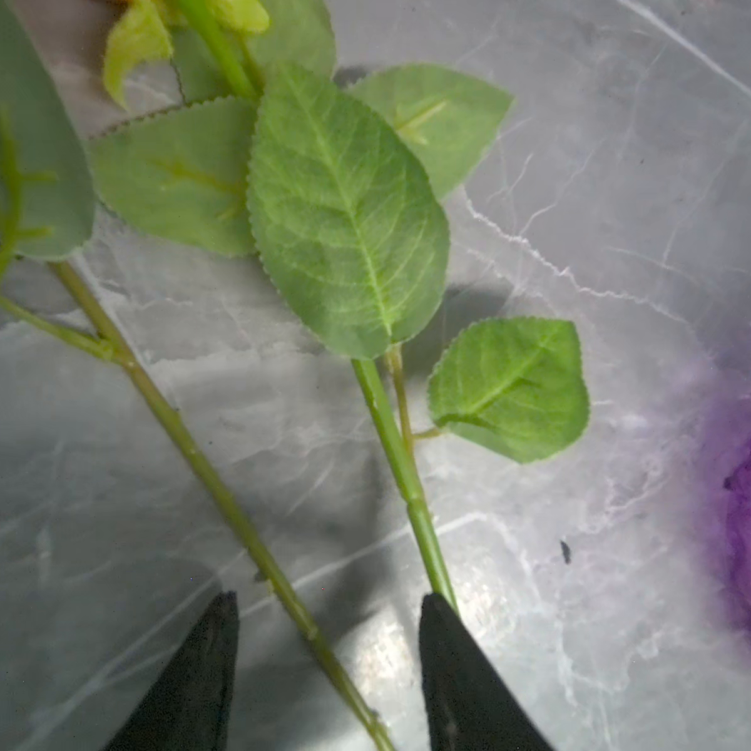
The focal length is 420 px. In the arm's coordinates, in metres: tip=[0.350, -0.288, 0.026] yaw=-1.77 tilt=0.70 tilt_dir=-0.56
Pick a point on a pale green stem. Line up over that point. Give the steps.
Pale green stem: pixel (403, 470)
Going straight down, the gripper lands at: (316, 607)
Offset right in the image ≈ 0.021 m
Offset up in the image ≈ 0.031 m
Image right, in the arm's axes = (cos(yaw), sin(yaw)) = (cos(-1.77), sin(-1.77)) = (-0.198, -0.980)
Image up, in the arm's axes = (-sin(yaw), cos(yaw)) = (0.980, -0.198)
Move = offset right * image right + offset up * image up = 0.021 * (-0.198, -0.980) + 0.031 * (0.980, -0.198) = (0.026, -0.027) m
Goal = tip + move = (0.350, -0.288) + (0.026, -0.027) = (0.376, -0.315) m
Length of the move = sqrt(0.026^2 + (-0.027)^2) = 0.037 m
Lined up already (within 0.02 m)? 0.037 >= 0.02, so no
